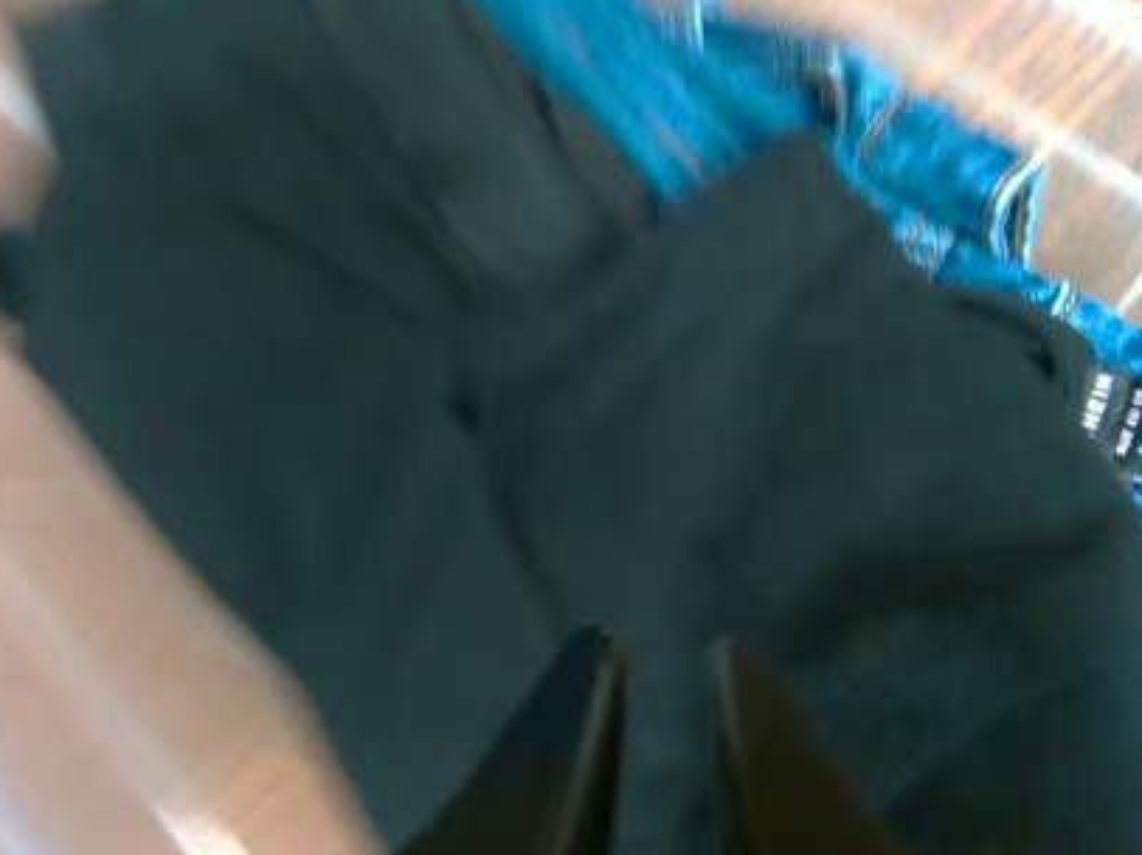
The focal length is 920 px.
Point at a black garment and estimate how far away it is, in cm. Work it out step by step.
Position in the image: (600, 406)
Endpoints: (52, 383), (1081, 383)
Span in pixels = 1081 - 52 = 1029 px
Physical span: about 26.1 cm
Distance = focal length * physical span / span in pixels = 920 * 26.1 / 1029 = 23.3 cm
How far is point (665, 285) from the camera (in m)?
0.221
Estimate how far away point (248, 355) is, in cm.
23.3
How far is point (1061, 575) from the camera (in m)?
0.170
